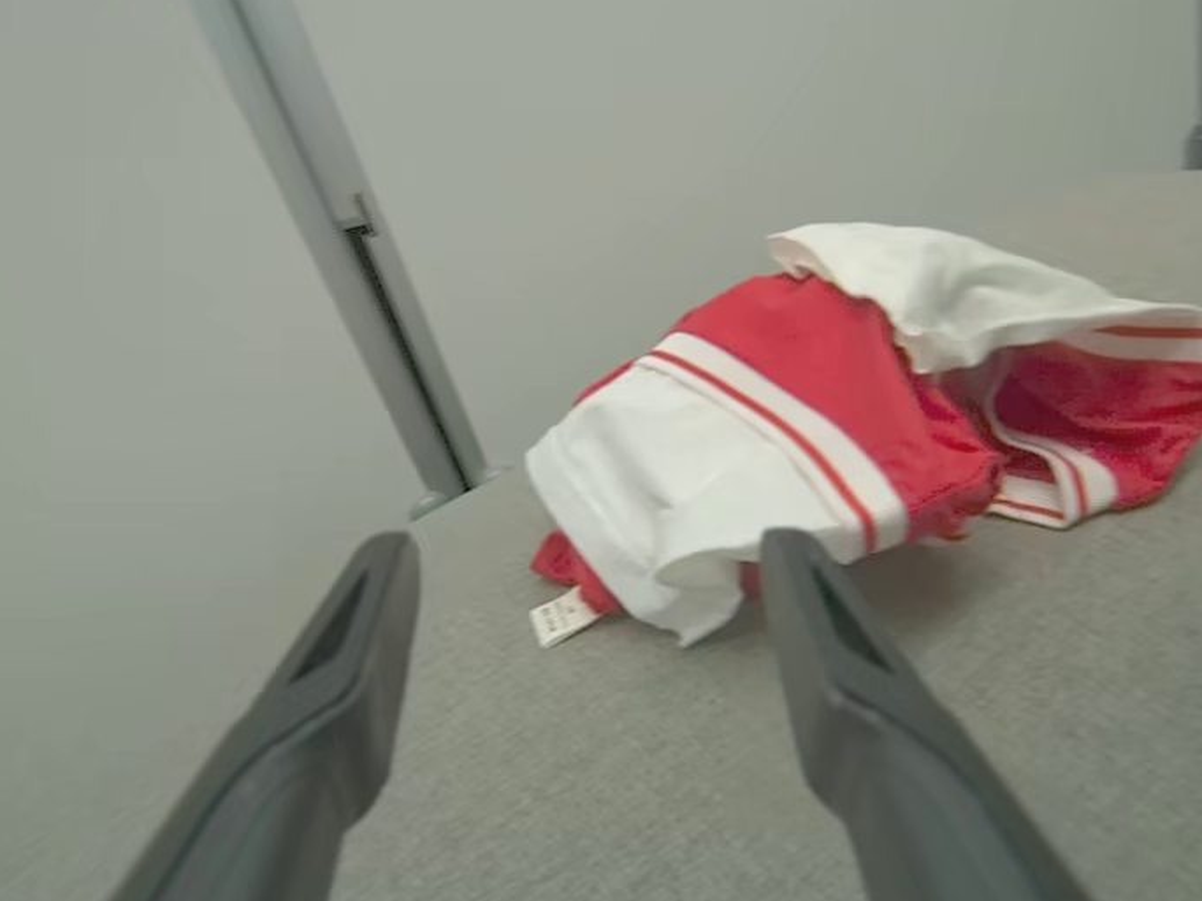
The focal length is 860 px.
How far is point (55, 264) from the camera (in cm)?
59.8
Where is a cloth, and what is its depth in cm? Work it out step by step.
Pixel: (921, 385)
Edge pixels: (542, 498), (1171, 304)
Size in pixels = sqrt((1171 - 542)**2 + (498 - 304)**2) = 658 px
Actual size ~ 21.7 cm
Distance from the camera = focal length * actual size / size in pixels = 860 * 21.7 / 658 = 28.4 cm
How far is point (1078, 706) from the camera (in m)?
0.225
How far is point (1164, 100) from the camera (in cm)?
93.9
